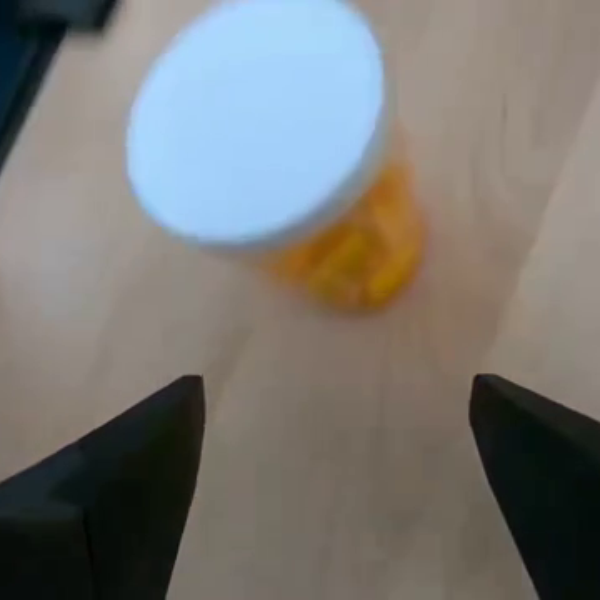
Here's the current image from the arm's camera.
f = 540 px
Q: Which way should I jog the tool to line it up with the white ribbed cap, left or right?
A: left
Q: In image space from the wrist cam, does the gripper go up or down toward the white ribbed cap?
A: up
